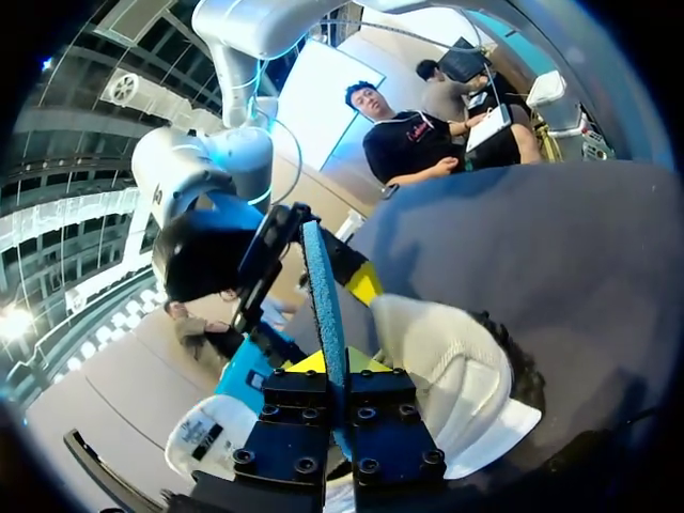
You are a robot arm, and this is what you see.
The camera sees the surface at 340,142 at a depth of 67.9 inches.
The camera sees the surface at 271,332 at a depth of 7.7 inches.
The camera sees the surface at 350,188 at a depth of 84.5 inches.
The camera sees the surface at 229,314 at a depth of 93.9 inches.
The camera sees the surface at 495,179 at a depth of 10.5 inches.
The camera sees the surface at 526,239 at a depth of 6.6 inches.
